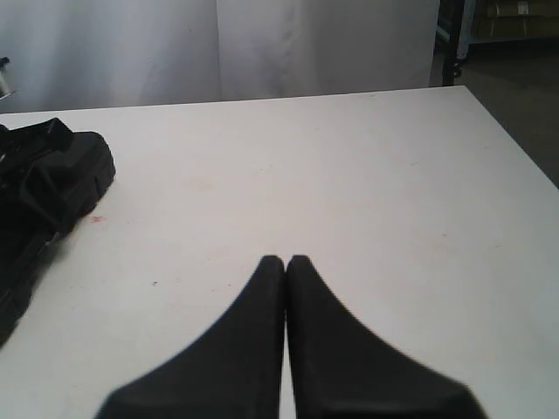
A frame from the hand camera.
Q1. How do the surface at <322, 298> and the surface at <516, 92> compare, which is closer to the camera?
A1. surface at <322, 298>

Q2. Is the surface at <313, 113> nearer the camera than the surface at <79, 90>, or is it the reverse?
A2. surface at <313, 113>

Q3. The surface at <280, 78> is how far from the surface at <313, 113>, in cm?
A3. 20.6

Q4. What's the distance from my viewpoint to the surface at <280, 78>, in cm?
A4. 79.7

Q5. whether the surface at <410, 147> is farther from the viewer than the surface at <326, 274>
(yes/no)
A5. yes

